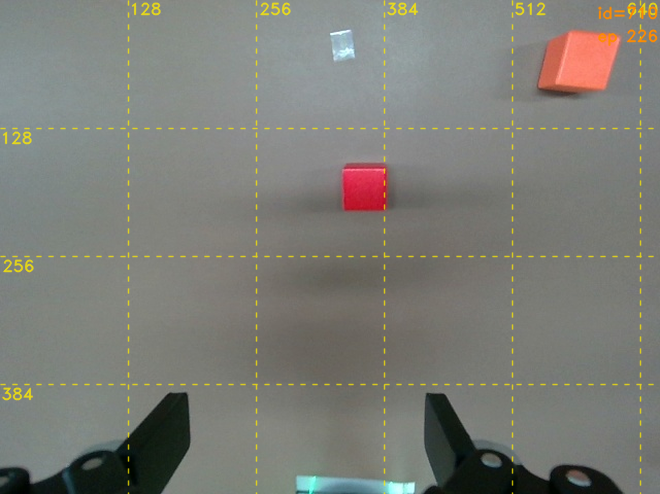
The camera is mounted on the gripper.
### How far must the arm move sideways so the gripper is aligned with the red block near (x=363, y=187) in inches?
Right by 1.7 in

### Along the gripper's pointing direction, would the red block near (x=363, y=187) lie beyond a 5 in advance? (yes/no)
Yes

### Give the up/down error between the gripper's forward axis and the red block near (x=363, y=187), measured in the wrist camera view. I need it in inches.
Up by 4.3 in

